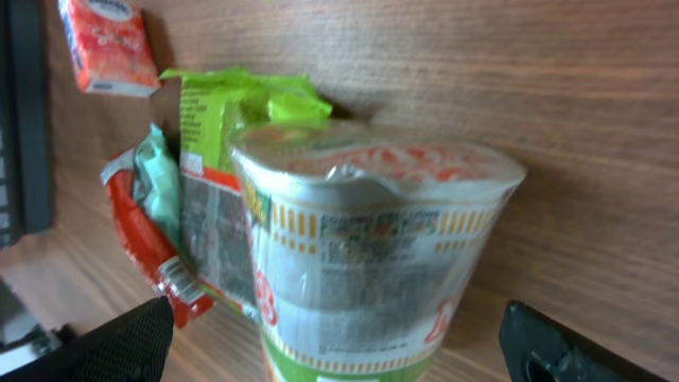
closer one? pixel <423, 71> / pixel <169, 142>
pixel <423, 71>

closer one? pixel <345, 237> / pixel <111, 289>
pixel <345, 237>

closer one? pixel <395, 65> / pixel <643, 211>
pixel <643, 211>

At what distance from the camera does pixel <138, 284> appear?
approx. 342 millimeters

